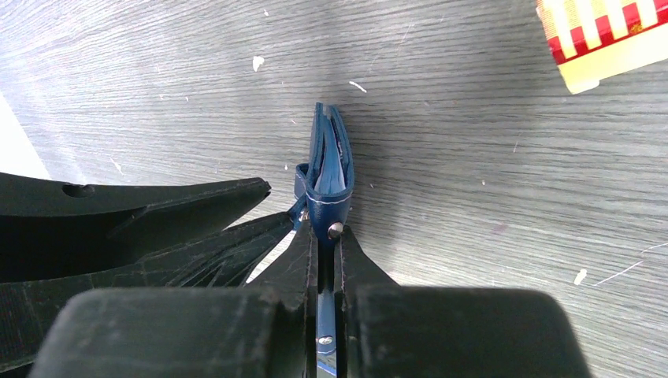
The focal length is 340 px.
Estimate depth: the red-orange banded pack at column 606, row 35. I need it in inches. Reply in plain English.
Close to 3.3 in.
How far left or right of the fingertips is the red-orange banded pack at column 606, row 35? I need it in inches. Reply in plain English.
Probably 2.7 in to the right.
